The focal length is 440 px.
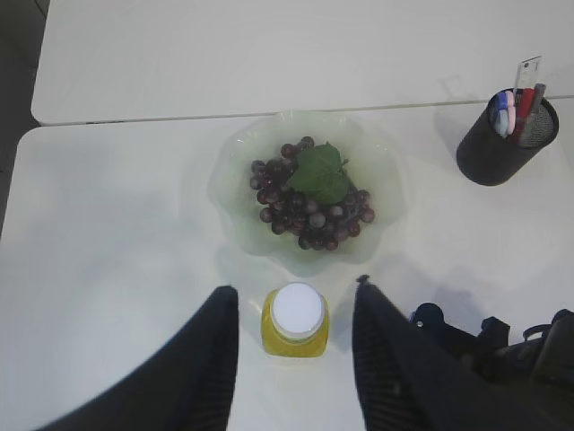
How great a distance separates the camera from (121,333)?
0.52m

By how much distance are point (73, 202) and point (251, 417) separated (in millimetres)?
349

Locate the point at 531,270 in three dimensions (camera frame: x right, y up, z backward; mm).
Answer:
(301, -85, -549)

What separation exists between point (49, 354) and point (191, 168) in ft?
0.91

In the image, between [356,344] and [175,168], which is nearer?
[356,344]

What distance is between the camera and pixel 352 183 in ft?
1.80

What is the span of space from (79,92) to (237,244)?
33.7 centimetres

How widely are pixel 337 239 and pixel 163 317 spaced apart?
8.87 inches

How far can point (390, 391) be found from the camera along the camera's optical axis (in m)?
0.09

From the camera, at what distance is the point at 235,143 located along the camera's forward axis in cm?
56.9

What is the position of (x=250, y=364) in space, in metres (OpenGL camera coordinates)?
(-0.041, -0.184, -0.503)

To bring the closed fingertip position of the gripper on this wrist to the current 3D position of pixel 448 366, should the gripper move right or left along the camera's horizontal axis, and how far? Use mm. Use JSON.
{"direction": "right", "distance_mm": 27}

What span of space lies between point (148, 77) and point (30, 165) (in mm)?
205

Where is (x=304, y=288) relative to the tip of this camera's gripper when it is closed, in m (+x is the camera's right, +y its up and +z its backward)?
(0.011, -0.034, -0.213)

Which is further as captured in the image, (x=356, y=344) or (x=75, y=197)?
(x=75, y=197)

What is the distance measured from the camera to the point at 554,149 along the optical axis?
621 millimetres

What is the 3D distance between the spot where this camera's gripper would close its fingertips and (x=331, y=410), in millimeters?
416

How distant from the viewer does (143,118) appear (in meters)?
0.64

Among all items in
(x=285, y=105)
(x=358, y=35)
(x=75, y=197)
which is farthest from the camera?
(x=358, y=35)

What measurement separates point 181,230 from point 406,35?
1.515ft

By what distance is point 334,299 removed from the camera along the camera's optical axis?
53.3 centimetres

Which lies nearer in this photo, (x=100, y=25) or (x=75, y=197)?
(x=75, y=197)

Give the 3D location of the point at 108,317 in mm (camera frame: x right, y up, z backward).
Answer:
(-210, -136, -523)

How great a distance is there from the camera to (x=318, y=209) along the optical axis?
526mm

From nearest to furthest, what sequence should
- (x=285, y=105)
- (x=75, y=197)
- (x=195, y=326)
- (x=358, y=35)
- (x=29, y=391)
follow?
(x=195, y=326)
(x=29, y=391)
(x=75, y=197)
(x=285, y=105)
(x=358, y=35)

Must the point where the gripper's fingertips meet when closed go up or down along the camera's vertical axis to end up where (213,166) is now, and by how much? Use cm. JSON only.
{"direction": "up", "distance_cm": 8.0}

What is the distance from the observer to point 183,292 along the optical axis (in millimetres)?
535
